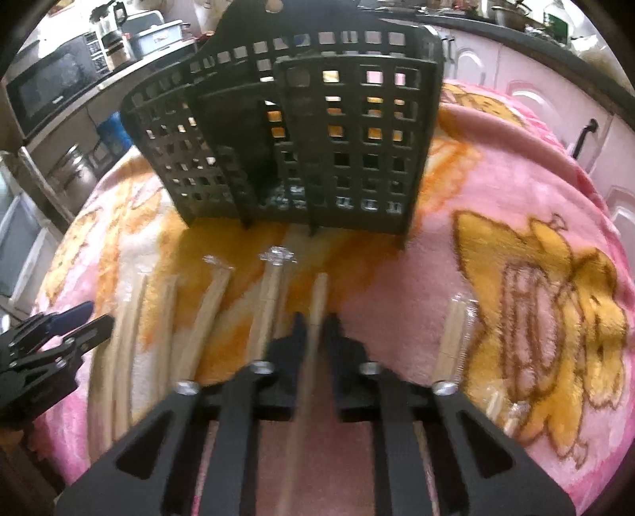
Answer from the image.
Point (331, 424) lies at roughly 10 cm from the camera.
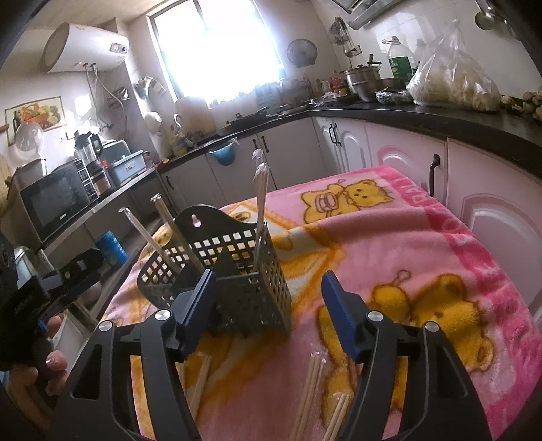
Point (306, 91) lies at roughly 160 cm from the camera.
